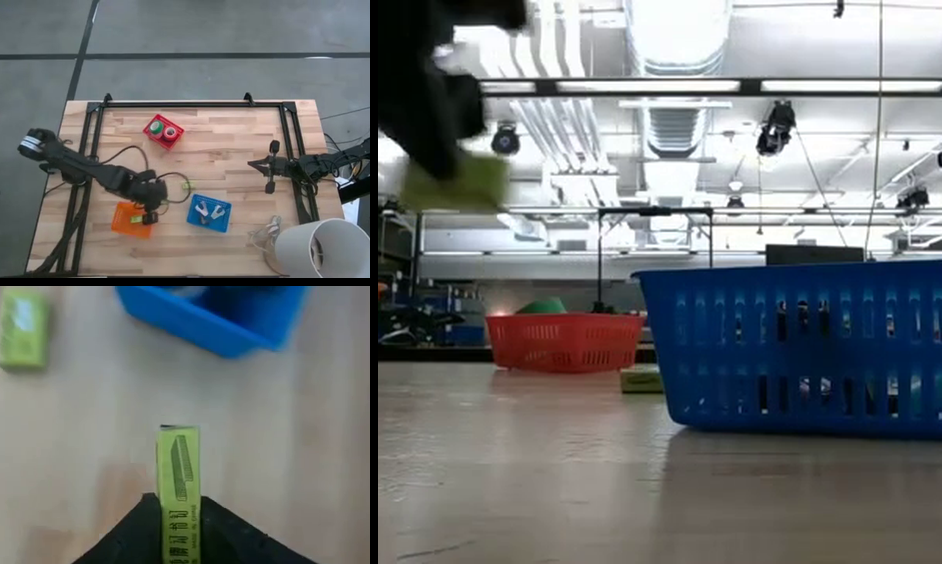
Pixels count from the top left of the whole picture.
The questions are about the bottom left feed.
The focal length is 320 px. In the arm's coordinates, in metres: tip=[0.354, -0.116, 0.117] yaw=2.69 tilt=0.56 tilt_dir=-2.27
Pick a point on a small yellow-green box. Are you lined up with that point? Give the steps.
Small yellow-green box: at (178, 471)
Spot straight below the gripper: (178, 509)
Offset right in the picture ≈ -0.005 m
Offset up in the picture ≈ 0.010 m
Picture right, in the arm's axes = (cos(yaw), sin(yaw)) = (cos(2.69), sin(2.69)) = (-0.900, 0.436)
Picture up, in the arm's axes = (-sin(yaw), cos(yaw)) = (-0.436, -0.900)
Move = offset right × picture right + offset up × picture up = -0.005 × (-0.900, 0.436) + 0.010 × (-0.436, -0.900) = (0.000, -0.011) m
Target = tip + move = (0.354, -0.116) + (0.000, -0.011) = (0.354, -0.127) m
Length of the move = √(0.000² + (-0.011)²) = 0.011 m
Lined up (within 0.02 m)? 0.011 < 0.02, so yes
